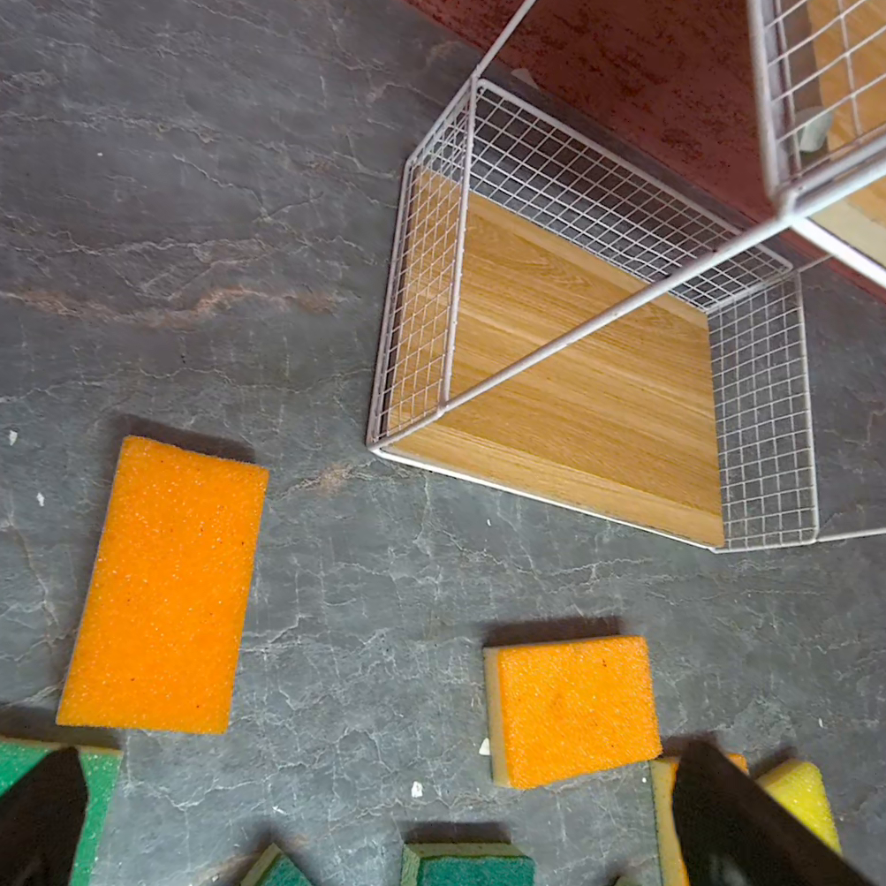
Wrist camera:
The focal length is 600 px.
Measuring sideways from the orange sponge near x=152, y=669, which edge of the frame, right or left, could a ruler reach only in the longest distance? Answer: Right.
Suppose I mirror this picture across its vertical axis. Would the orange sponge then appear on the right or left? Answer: Right.
